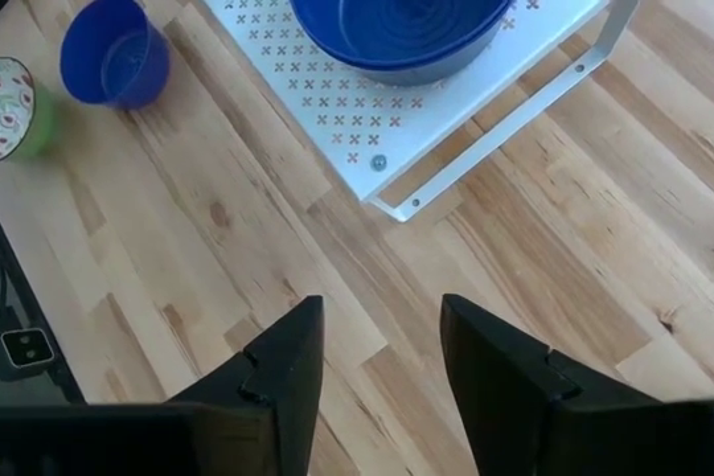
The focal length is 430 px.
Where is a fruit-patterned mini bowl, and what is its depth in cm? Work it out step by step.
Location: (4, 113)
Edges: (5, 57), (5, 158)
Apparent size = 158 - 57 = 101 px
Actual size ≈ 11.4 cm
Distance = focal length · actual size / apparent size = 430 · 11.4 / 101 = 48.5 cm
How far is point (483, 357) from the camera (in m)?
0.079
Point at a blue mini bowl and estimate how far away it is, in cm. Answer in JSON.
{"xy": [407, 40], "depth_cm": 23.8}
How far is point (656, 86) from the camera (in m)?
0.327
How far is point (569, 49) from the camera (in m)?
0.350
